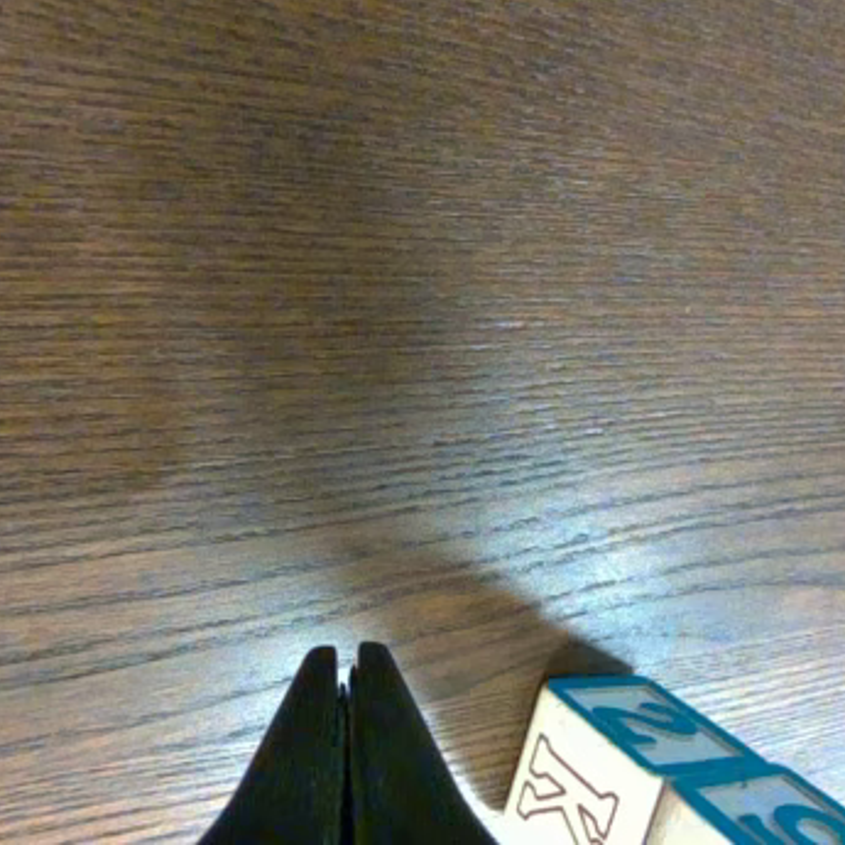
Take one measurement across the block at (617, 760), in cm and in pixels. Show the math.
Real size: about 4.2 cm
Edge pixels: (520, 760), (762, 760)
Size in the image = 762 - 520 = 242 px
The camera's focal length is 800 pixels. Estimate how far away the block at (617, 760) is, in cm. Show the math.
Distance from the camera = focal length * real size / size in the image = 800 * 4.2 / 242 = 13.9 cm
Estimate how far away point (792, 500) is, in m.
0.17
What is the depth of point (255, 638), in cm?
12.6
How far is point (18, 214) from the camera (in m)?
0.10
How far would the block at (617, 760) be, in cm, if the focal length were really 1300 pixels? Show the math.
Distance from the camera = focal length * real size / size in the image = 1300 * 4.2 / 242 = 22.6 cm
